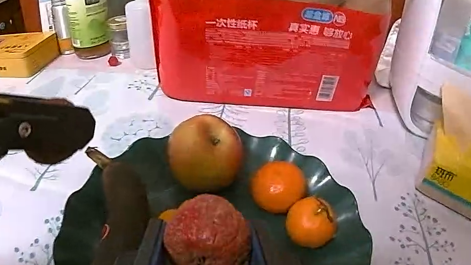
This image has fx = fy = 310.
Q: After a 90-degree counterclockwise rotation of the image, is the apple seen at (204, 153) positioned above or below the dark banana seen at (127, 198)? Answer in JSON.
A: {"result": "above"}
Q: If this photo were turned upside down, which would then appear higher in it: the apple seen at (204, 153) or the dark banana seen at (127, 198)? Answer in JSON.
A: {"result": "the dark banana"}
